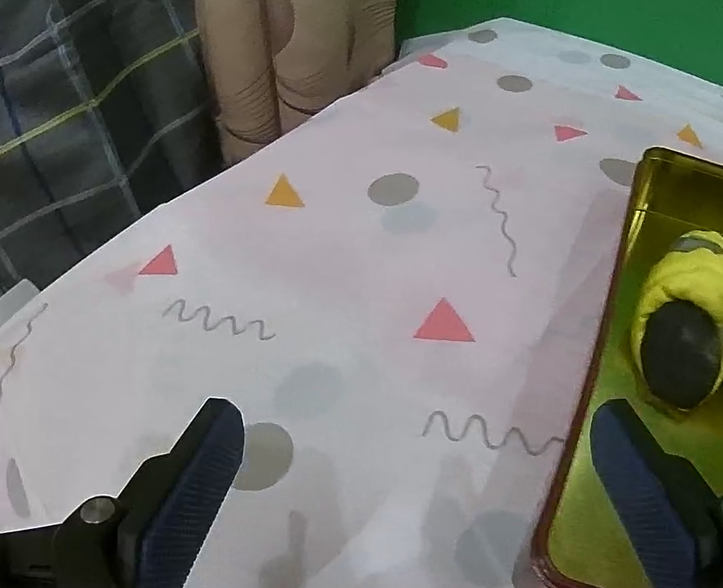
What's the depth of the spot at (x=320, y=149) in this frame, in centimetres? Estimated at 34.6 centimetres.
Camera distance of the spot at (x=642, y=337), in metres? 0.203 metres from the camera.
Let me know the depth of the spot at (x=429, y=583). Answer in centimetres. Roughly 16.3 centimetres from the viewpoint.
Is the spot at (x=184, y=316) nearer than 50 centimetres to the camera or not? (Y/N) Y.
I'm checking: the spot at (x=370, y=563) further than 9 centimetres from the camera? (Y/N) Y.
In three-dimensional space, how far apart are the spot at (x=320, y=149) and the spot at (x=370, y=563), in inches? Approximately 10.6 inches.
